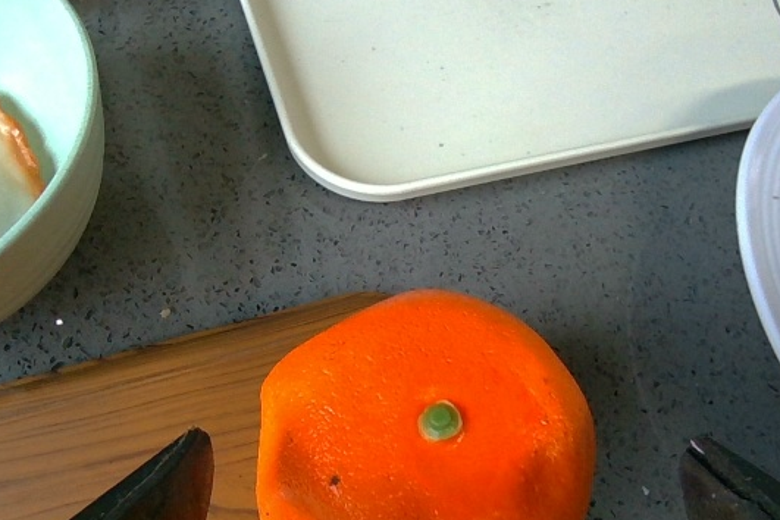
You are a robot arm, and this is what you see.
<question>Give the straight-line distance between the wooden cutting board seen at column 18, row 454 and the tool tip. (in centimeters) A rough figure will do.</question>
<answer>12 centimeters</answer>
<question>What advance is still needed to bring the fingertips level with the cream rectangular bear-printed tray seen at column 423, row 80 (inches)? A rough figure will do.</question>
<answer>7 inches</answer>
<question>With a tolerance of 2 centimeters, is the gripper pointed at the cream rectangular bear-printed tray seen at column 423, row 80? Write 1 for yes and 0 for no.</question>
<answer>0</answer>
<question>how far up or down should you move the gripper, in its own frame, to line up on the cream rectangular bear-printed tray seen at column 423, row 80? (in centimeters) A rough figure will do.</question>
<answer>4 centimeters up</answer>
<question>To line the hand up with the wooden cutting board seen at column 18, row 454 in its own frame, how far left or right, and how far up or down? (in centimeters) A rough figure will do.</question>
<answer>10 centimeters left, then 3 centimeters down</answer>
